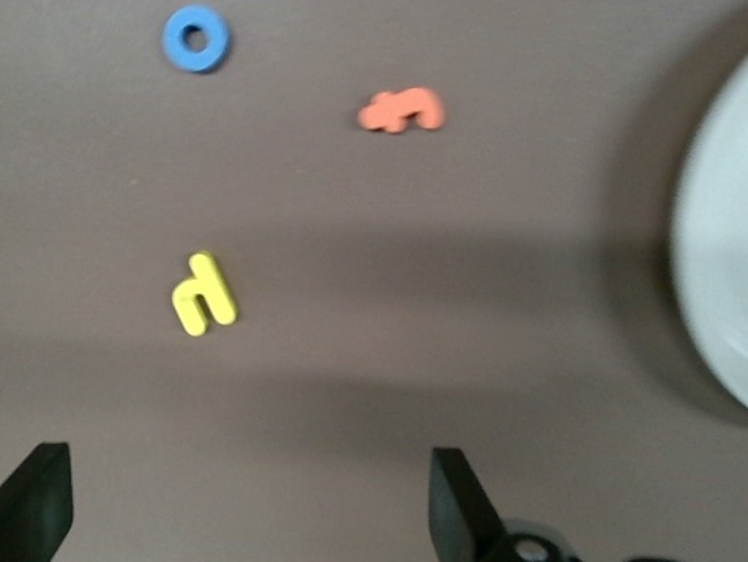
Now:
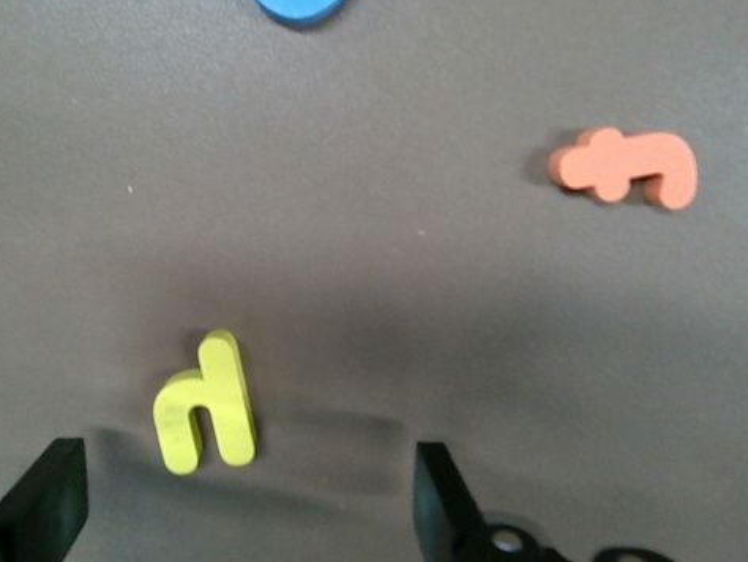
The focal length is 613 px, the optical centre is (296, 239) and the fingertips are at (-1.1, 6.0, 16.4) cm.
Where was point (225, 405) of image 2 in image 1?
[212, 291]
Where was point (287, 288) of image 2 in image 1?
[233, 218]
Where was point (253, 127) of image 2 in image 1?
[192, 133]
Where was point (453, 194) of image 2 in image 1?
[311, 146]
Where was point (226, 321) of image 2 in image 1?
[203, 244]
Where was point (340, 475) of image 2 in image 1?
[288, 320]
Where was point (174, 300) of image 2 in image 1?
[170, 240]
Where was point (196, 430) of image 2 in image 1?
[199, 308]
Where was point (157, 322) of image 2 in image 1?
[163, 254]
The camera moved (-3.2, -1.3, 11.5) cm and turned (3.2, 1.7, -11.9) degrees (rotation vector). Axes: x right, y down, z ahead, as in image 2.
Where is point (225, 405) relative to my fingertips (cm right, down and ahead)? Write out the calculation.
Match in image 1: (212, 291)
Lens distortion: small
With the camera's turn undone = (212, 291) rotated by (-3.2, -1.7, 11.9) degrees = (180, 305)
Parallax in y = 305 - 405 = -100 px
Pixels from centre = 305 - 239 = 66 px
Depth = (focal length · move down - pixels from centre · move ahead) / parallax = (613 · (-1.3) - 66 · 11.5) / (-100) = (-796.9 - 759) / (-100) = -1555.9 / (-100) = 15.6 cm
Right of the camera = (x - centre x) · depth / focal length = (225 - 296) · 15.6 / 613 = -1.8 cm
Down from the camera = (y - centre y) · depth / focal length = (405 - 239) · 15.6 / 613 = 4.2 cm
Offset = (right, down, depth) - fingertips = (-1.8, 4.2, 15.6) - (-1.1, 6.0, 16.4) = (-0.7, -1.8, -0.8) cm
Would closing now pinch that exact spot? no
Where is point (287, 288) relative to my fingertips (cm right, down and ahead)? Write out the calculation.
Match in image 1: (233, 218)
Lens distortion: small
With the camera's turn undone = (233, 218) rotated by (-3.2, -1.7, 11.9) degrees = (217, 238)
Parallax in x = 217 - 287 = -70 px
Pixels from centre = 217 - 296 = -79 px
Depth = (focal length · move right - pixels from centre · move ahead) / parallax = (613 · (-3.2) - (-79) · 11.5) / (-70) = (-1961.6 - (-908.5)) / (-70) = -1053.1 / (-70) = 15.0 cm
Right of the camera = (x - centre x) · depth / focal length = (287 - 296) · 15.0 / 613 = -0.2 cm
Down from the camera = (y - centre y) · depth / focal length = (288 - 239) · 15.0 / 613 = 1.2 cm
Offset = (right, down, depth) - fingertips = (-0.2, 1.2, 15.0) - (-1.1, 6.0, 16.4) = (0.9, -4.8, -1.4) cm
Would closing now pinch that exact spot? no
